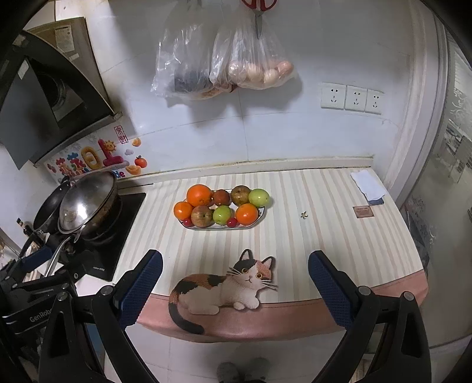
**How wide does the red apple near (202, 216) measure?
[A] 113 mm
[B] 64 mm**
B

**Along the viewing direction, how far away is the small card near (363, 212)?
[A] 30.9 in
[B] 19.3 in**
B

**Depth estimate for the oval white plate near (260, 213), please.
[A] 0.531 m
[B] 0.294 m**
A

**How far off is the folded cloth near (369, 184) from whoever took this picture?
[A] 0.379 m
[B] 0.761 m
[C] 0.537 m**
C

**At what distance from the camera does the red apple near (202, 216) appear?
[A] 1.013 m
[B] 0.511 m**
B

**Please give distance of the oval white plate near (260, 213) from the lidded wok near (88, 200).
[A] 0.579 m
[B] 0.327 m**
A

